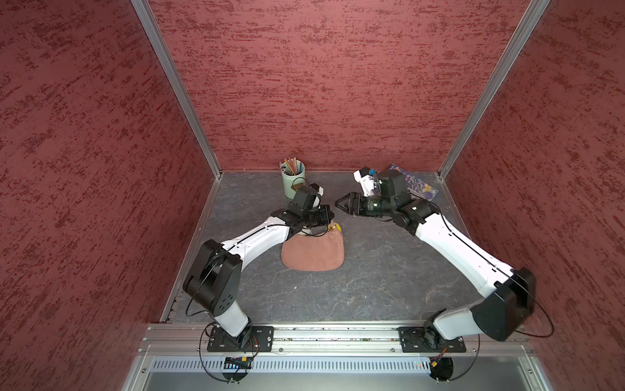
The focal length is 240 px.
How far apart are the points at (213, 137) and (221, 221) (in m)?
0.398
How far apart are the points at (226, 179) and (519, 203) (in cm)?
122.8
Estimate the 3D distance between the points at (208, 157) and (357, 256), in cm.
86.5
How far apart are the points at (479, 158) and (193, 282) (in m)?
1.118
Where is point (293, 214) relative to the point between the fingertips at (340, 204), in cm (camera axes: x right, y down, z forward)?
-14.2, 2.5, -8.3
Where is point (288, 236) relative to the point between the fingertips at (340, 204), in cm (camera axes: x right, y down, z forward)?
-15.1, 8.2, -12.1
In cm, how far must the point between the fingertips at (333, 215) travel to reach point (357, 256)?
21.0
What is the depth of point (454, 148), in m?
1.123
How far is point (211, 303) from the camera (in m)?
0.452
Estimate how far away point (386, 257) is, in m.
0.945
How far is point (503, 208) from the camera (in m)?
0.866
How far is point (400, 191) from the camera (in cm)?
58.9
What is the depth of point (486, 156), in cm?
96.2
